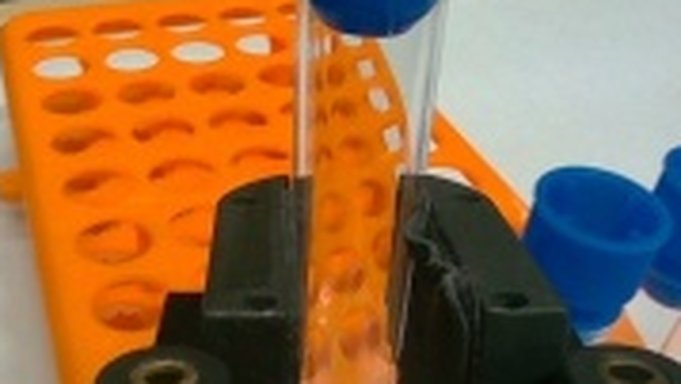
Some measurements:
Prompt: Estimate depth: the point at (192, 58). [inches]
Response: About 11 inches from the camera.

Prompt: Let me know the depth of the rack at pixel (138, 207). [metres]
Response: Roughly 0.21 metres from the viewpoint.

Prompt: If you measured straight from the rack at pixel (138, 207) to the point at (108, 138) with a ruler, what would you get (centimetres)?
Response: approx 4 centimetres

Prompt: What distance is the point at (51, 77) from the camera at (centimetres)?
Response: Looks like 25 centimetres.

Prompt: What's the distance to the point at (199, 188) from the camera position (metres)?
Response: 0.22 metres, roughly.

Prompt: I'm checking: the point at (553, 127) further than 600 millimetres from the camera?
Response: no

